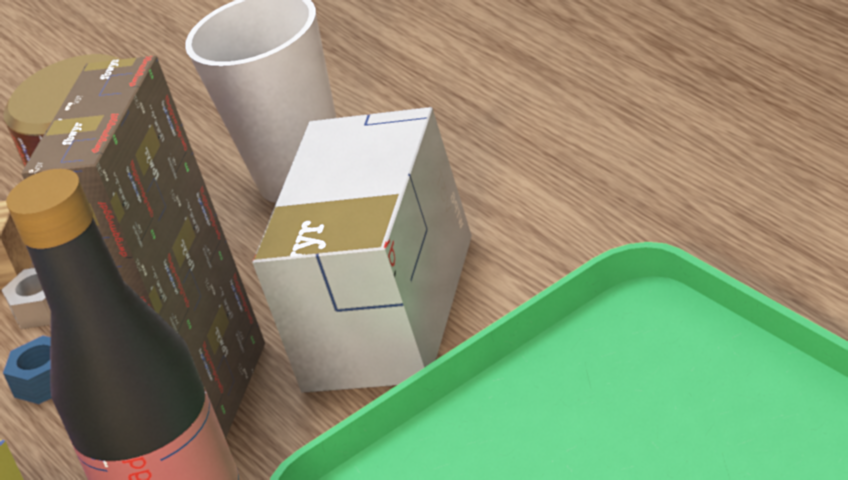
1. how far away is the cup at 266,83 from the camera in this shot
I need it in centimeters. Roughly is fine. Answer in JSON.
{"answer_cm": 126}
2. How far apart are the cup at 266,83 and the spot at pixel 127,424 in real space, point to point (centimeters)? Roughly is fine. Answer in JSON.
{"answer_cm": 34}
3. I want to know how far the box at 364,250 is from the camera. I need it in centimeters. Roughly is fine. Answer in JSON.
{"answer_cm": 111}
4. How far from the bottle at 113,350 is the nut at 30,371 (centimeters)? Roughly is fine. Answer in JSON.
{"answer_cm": 28}
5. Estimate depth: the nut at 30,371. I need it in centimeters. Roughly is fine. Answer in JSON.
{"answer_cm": 122}
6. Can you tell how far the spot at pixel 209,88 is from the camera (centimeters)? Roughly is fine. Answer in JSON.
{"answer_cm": 128}
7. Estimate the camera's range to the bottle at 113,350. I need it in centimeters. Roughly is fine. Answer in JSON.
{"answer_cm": 95}
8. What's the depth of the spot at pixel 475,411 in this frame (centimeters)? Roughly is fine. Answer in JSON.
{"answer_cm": 112}
